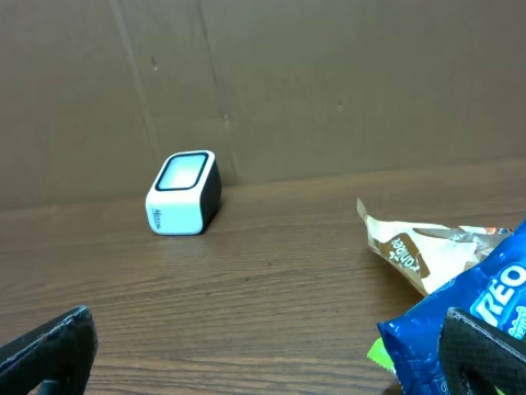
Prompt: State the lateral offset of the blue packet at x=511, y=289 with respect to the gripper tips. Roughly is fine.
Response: Probably 15 cm to the right.

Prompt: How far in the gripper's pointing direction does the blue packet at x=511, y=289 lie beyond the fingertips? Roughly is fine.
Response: That'd be 11 cm.

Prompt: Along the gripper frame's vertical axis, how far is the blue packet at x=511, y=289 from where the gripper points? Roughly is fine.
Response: You'd move 7 cm down.

